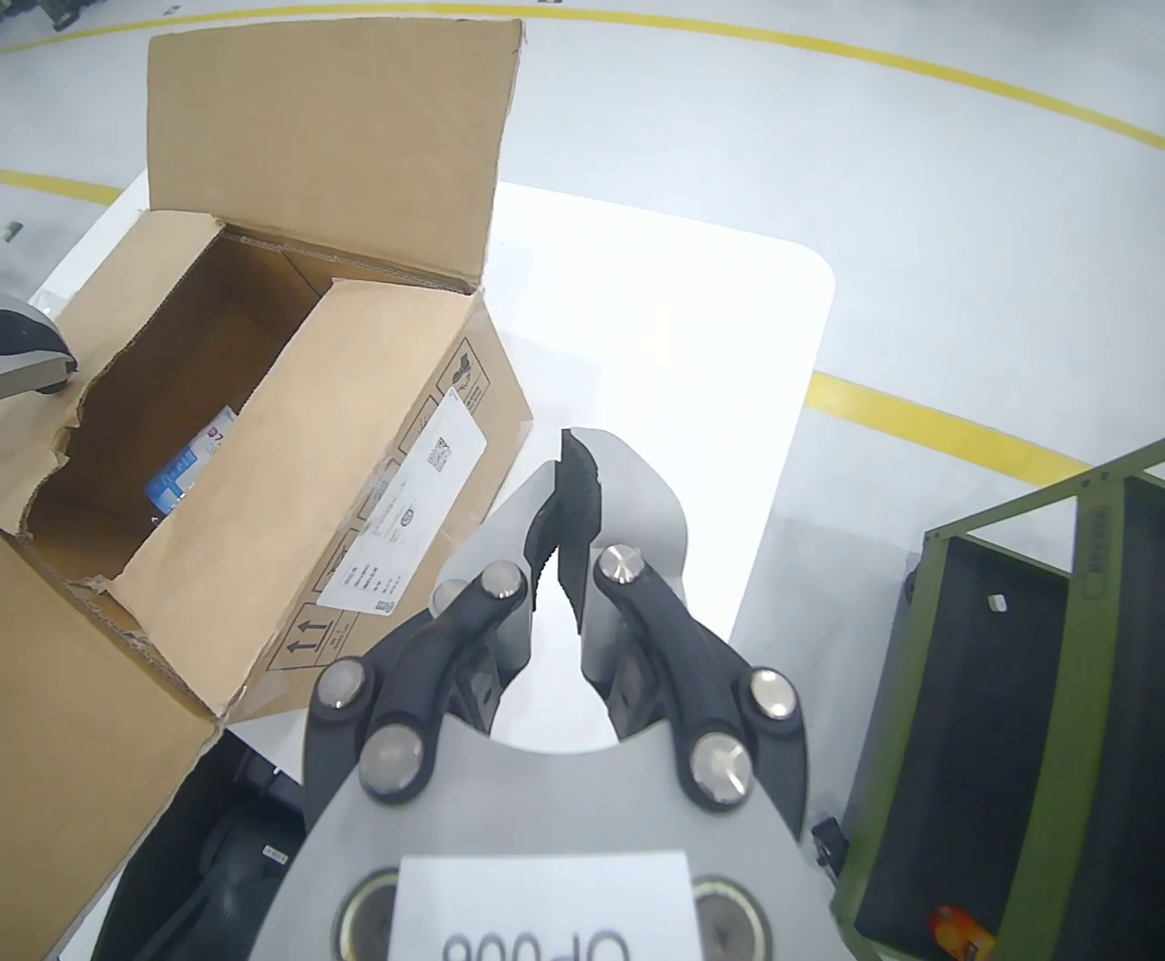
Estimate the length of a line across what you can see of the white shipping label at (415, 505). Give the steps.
Actual span ≈ 13.0 cm
Endpoints: (352, 609), (471, 416)
Span in the image = √((471 − 352)² + (609 − 416)²) = 227 px
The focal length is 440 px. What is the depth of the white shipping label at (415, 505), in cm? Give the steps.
Depth = focal length × actual span / span in the image = 440 × 13.0 / 227 = 25.2 cm
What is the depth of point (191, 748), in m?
0.173
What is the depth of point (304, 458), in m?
0.227
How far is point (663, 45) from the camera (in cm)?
155.3
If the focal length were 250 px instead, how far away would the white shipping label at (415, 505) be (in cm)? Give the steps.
Depth = focal length × actual span / span in the image = 250 × 13.0 / 227 = 14.3 cm
